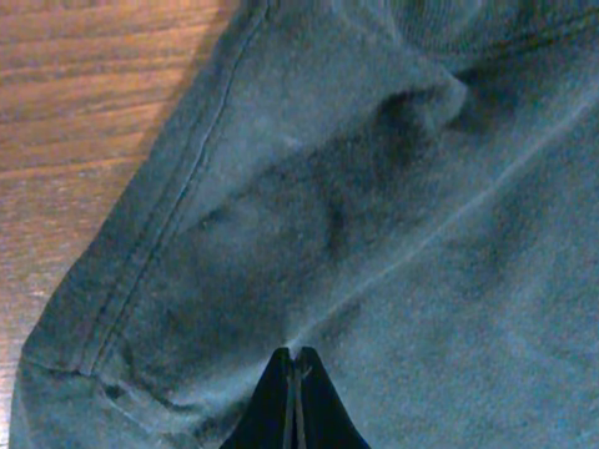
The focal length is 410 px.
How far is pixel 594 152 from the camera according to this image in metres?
0.115

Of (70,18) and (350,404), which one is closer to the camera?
(70,18)

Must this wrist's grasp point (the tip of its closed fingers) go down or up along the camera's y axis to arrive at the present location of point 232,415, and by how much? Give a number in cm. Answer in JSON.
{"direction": "down", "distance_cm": 2.4}

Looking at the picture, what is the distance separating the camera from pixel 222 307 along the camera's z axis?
0.118 meters

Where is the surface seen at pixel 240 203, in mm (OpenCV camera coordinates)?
(-17, -6, 116)

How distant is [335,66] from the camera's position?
0.355ft

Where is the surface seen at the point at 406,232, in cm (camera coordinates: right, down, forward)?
(3.0, 0.2, 11.5)

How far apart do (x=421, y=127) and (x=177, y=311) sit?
0.086 m

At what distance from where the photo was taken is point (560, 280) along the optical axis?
4.68 inches

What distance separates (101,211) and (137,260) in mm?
16

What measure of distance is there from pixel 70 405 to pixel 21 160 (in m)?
0.072

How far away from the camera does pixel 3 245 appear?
4.32 inches

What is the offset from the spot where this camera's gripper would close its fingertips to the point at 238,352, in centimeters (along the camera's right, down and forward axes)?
(-1.7, 0.3, 2.3)

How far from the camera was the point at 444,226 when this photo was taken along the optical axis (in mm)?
116

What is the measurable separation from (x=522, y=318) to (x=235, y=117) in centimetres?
10.1

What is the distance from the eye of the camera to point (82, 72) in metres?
0.104

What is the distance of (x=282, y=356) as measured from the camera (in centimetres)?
8.6

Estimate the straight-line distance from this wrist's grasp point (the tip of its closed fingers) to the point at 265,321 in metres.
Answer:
0.025

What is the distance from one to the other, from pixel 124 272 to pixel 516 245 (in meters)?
0.113

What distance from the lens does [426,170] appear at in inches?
4.42

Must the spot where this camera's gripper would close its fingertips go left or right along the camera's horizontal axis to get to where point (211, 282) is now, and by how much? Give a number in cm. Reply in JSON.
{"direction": "left", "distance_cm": 2.4}

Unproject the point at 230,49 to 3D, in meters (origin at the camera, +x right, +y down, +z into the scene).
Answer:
(-0.018, -0.046, 0.105)

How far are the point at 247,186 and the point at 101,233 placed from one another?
0.138ft
